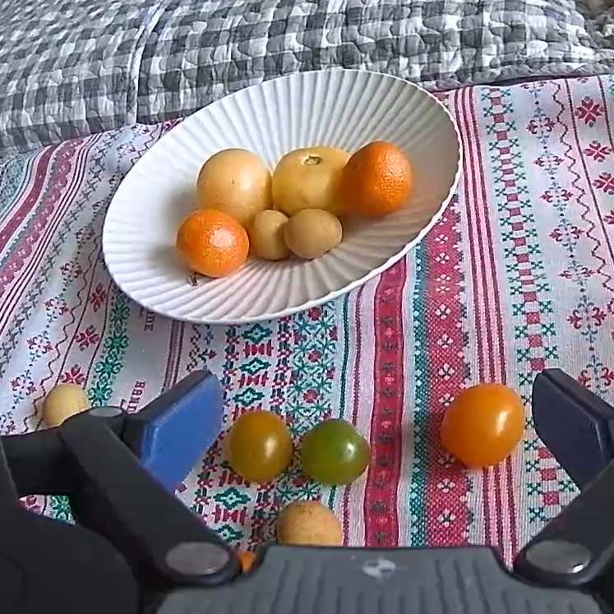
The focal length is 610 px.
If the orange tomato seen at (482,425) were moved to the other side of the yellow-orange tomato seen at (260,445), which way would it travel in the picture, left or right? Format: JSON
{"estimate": "left"}
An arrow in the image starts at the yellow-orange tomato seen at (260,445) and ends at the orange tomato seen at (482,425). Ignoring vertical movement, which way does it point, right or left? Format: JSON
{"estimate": "right"}
